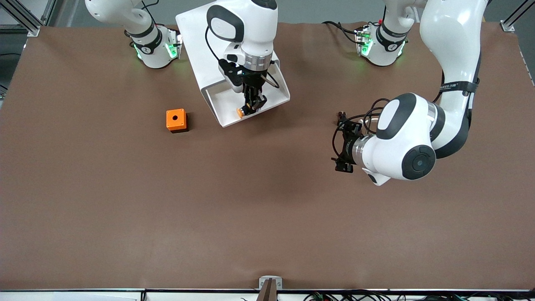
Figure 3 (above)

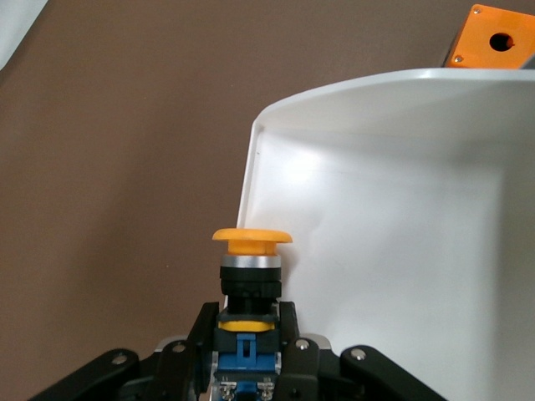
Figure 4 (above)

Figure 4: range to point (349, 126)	16.1cm
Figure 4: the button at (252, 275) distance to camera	13.4cm
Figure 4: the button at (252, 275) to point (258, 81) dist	35.5cm
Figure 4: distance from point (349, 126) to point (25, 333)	50.4cm
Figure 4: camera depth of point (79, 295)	42.6cm
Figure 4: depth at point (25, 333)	43.1cm
